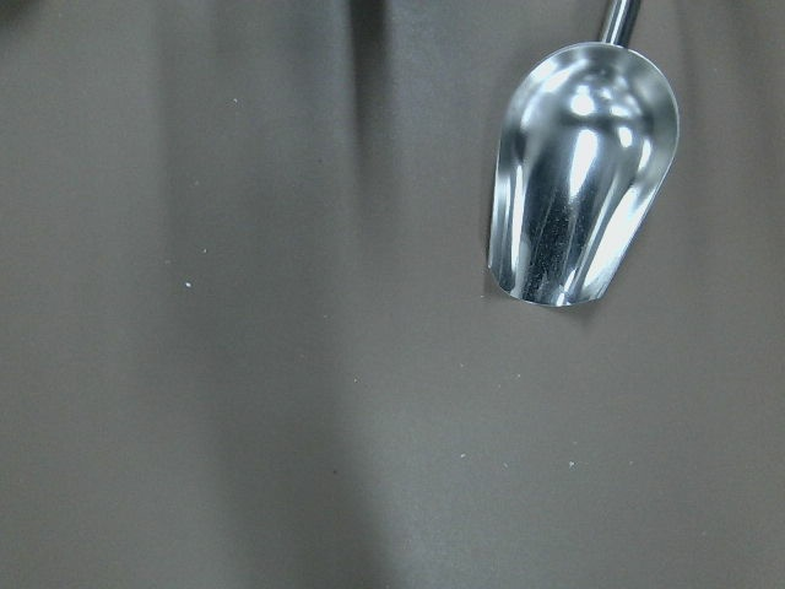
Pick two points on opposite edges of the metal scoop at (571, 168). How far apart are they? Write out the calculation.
True span ≈ 15.0 cm
Edge pixels: (509, 295), (631, 50)
Span in pixels = √((631 - 509)² + (295 - 50)²) = 274 px
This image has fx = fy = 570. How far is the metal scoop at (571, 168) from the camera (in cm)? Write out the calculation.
Depth = focal length × true span / span in pixels = 570 × 15.0 / 274 = 31.2 cm
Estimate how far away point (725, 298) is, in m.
0.35
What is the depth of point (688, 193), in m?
0.35
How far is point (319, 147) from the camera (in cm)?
35.1
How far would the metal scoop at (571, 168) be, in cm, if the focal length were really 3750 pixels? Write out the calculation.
Depth = focal length × true span / span in pixels = 3750 × 15.0 / 274 = 205.3 cm
